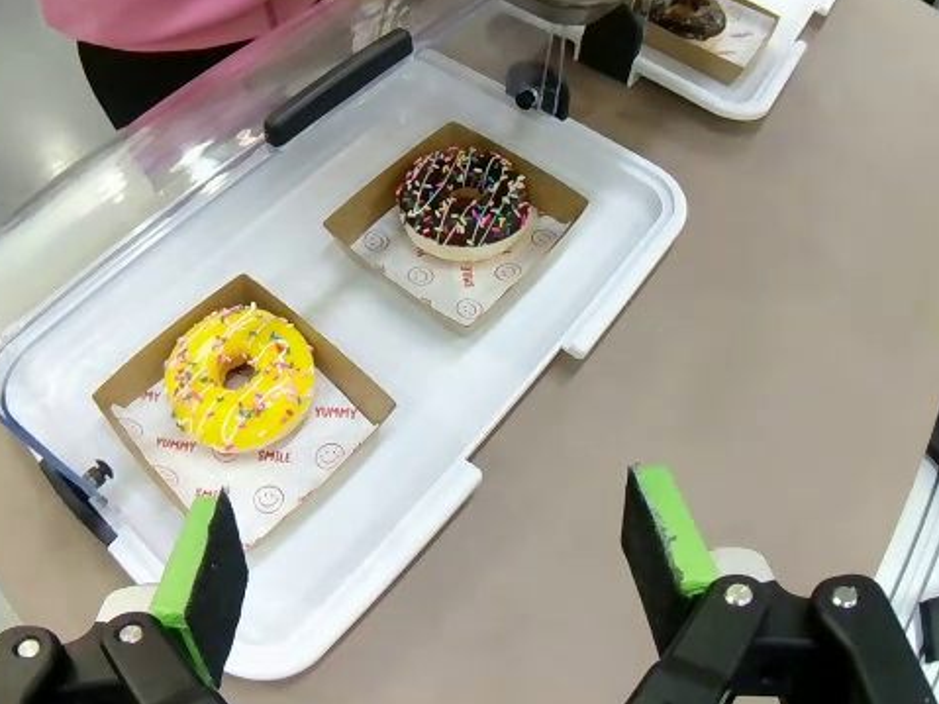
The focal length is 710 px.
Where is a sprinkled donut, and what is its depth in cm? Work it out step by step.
Location: (461, 199)
Opposite edges: (398, 204), (528, 204)
Span in the image = 528 − 398 = 130 px
Physical span ≈ 9.0 cm
Distance = focal length × physical span ÷ span in the image = 710 × 9.0 ÷ 130 = 49.2 cm
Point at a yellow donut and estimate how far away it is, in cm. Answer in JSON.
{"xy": [247, 416], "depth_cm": 40.1}
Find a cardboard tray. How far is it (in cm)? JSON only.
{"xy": [553, 199], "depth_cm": 51.4}
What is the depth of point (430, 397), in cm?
44.1
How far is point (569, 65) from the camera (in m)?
0.64
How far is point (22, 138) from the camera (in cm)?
190.9
